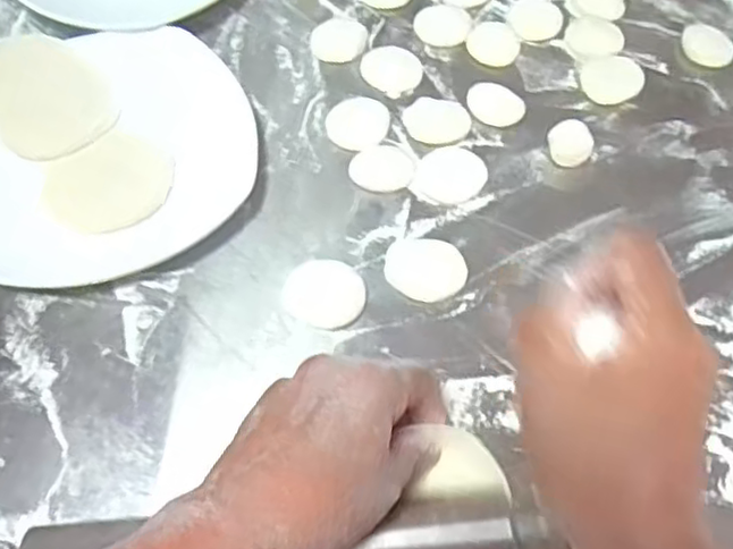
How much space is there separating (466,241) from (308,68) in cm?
16.8

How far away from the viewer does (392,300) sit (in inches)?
15.83

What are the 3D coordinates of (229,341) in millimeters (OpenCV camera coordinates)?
(-72, 35, 392)

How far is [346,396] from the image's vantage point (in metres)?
0.288

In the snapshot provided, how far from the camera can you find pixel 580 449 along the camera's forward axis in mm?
247

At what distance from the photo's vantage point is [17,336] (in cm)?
39.4

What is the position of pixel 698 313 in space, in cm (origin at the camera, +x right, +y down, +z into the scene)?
(18.0, 2.1, 40.5)

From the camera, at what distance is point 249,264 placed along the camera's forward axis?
41.6 centimetres

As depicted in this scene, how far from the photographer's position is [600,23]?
1.685ft

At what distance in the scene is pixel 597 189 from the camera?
0.446m

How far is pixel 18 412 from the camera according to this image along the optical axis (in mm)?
373

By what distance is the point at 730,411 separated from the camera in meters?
0.377

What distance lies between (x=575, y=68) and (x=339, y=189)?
7.20 inches

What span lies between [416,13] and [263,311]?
0.826 ft

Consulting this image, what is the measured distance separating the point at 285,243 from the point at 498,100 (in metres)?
0.169

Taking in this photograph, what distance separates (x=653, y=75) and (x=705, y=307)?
17.5 centimetres

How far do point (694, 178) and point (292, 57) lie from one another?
0.268 m

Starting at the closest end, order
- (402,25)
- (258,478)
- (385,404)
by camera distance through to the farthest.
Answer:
(258,478) → (385,404) → (402,25)

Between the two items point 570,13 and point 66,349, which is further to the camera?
point 570,13

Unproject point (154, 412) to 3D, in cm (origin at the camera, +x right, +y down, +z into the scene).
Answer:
(-10.6, 6.9, 37.4)

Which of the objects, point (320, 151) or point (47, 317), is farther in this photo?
point (320, 151)

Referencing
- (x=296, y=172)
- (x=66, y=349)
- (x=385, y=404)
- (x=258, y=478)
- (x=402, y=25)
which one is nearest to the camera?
(x=258, y=478)

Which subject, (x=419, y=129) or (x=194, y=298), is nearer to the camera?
(x=194, y=298)
